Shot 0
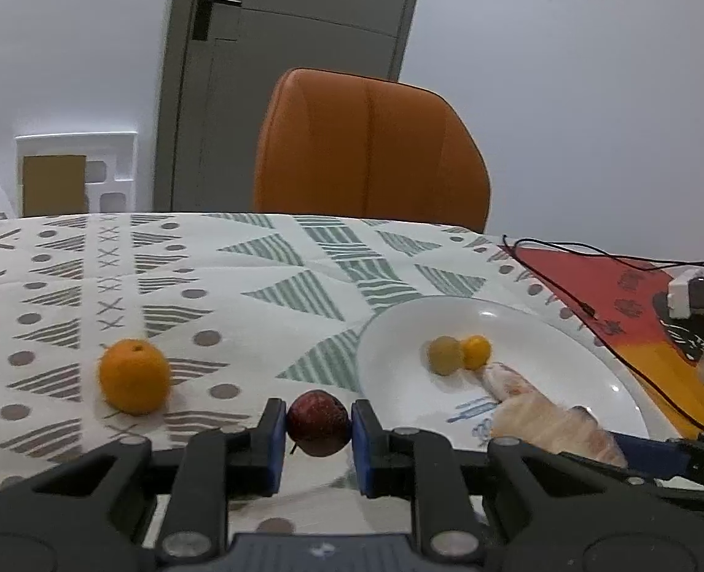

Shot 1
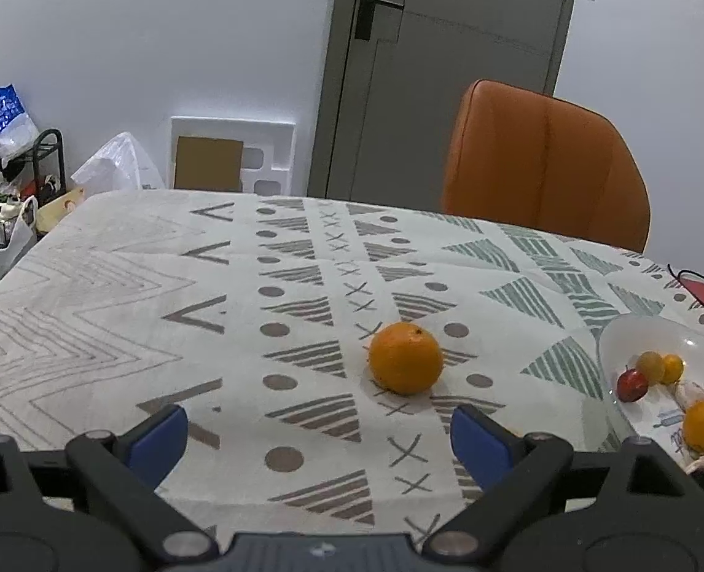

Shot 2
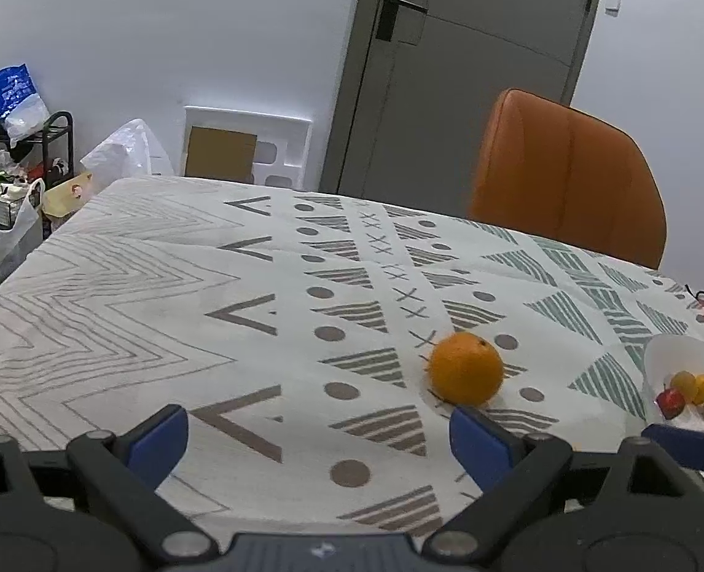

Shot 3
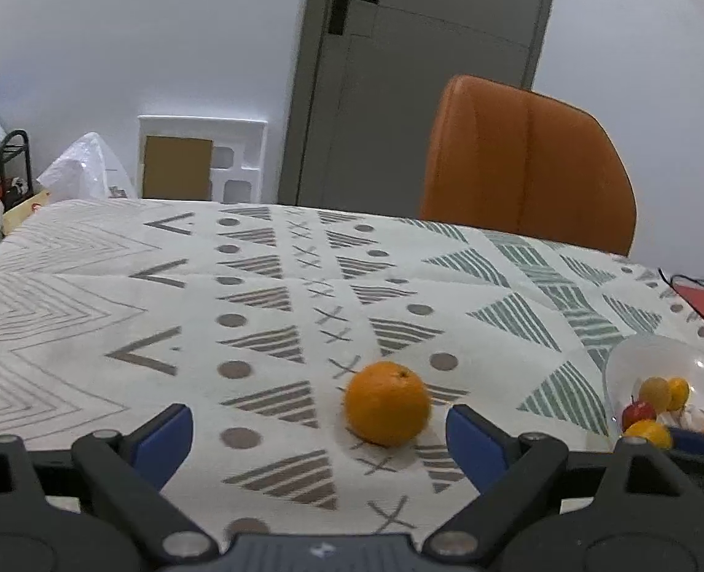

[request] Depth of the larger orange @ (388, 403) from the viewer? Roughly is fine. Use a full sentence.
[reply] The estimated depth of the larger orange @ (388, 403) from the camera is 0.21 metres.
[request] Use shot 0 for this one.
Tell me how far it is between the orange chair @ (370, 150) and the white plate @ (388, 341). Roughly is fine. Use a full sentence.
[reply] From the orange chair @ (370, 150) to the white plate @ (388, 341) it is 0.59 metres.
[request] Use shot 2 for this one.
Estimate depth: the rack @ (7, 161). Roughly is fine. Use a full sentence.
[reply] Relative to the camera, the rack @ (7, 161) sits at a depth of 1.30 metres.
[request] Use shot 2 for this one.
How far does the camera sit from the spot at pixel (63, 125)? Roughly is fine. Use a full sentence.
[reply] The spot at pixel (63, 125) has a depth from the camera of 1.41 metres.
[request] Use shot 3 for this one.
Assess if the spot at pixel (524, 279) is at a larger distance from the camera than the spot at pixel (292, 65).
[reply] no
